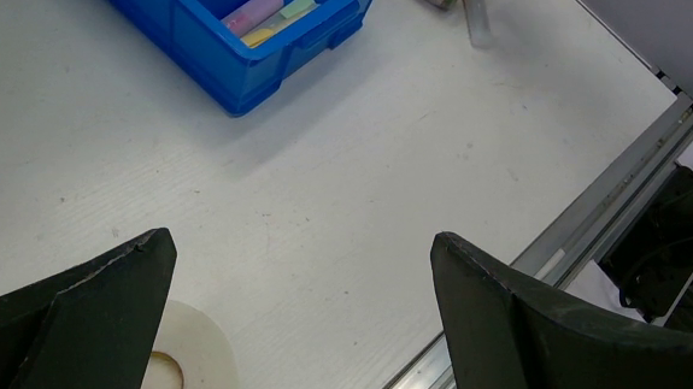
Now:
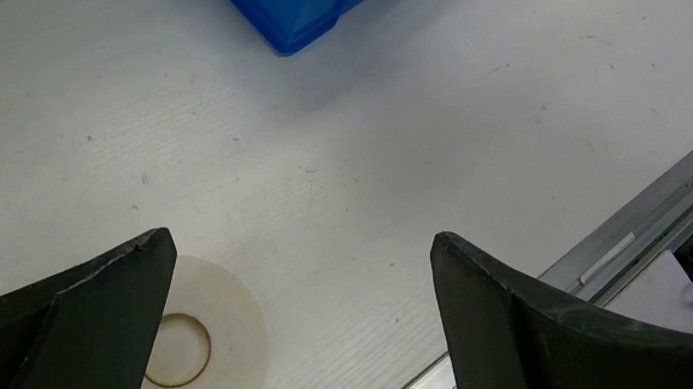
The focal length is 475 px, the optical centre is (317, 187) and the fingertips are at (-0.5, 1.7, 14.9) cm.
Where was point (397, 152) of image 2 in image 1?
[343, 193]
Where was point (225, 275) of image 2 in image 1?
[194, 313]
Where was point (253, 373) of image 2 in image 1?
out of view
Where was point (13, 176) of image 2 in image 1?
out of view
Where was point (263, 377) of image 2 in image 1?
out of view
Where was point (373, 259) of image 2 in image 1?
[328, 289]
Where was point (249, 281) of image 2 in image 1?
[216, 317]
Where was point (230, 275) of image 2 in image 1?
[199, 312]
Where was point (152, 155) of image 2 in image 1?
[121, 211]
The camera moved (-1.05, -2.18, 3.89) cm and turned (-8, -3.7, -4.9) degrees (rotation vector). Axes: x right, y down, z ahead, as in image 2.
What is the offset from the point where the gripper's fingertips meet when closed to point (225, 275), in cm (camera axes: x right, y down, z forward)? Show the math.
Same point in image 1: (194, 313)
Lens distortion: small
With the camera's turn undone = (194, 313) rotated by (8, 3.7, 4.9) degrees = (222, 234)
Parallax in y = 234 - 275 = -41 px
Pixels from centre = 234 - 187 = 47 px
Depth = (focal length * move down - pixels from centre * move ahead) / parallax = (475 * (-2.18) - 47 * 3.89) / (-41) = (-1035.5 - 182.83) / (-41) = -1218.33 / (-41) = 29.7 cm
Right of the camera = (x - centre x) * depth / focal length = (225 - 317) * 29.7 / 475 = -5.8 cm
Down from the camera = (y - centre y) * depth / focal length = (275 - 187) * 29.7 / 475 = 5.5 cm
Offset = (right, down, depth) - fingertips = (-5.8, 5.5, 29.7) - (-0.5, 1.7, 14.9) = (-5.3, 3.8, 14.8) cm
Between the fingers? no
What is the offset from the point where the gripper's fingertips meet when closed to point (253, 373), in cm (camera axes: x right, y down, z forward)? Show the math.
Same point in image 1: out of view, so can't triangulate
Depth by eye: about 28.3 cm
Right of the camera = (x - centre x) * depth / focal length = (253 - 317) * 28.3 / 475 = -3.8 cm
Down from the camera = (y - centre y) * depth / focal length = (373 - 187) * 28.3 / 475 = 11.1 cm
Offset = (right, down, depth) - fingertips = (-3.8, 11.1, 28.3) - (-0.5, 1.7, 14.9) = (-3.3, 9.4, 13.4) cm
Between the fingers? no
